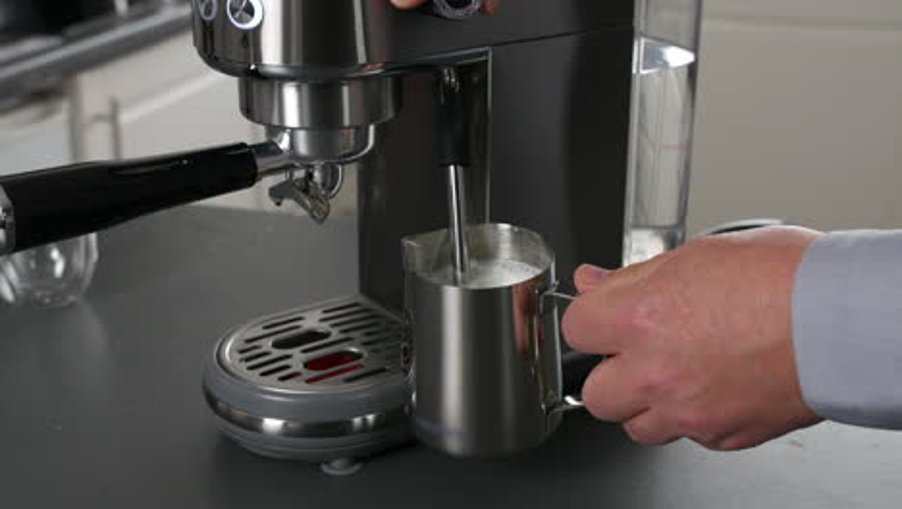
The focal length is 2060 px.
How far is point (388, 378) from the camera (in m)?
1.00
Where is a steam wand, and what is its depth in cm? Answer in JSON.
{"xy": [455, 166], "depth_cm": 98.2}
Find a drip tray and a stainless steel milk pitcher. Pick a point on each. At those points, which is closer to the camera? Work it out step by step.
Drip tray: at (315, 384), depth ≈ 99.7 cm
Stainless steel milk pitcher: at (484, 342), depth ≈ 90.4 cm
Compare the depths: 90.4 < 99.7
Closer to the camera: stainless steel milk pitcher
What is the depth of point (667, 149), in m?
1.12
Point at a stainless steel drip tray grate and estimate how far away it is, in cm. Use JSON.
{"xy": [318, 348], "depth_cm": 104.0}
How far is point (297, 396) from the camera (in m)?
0.98
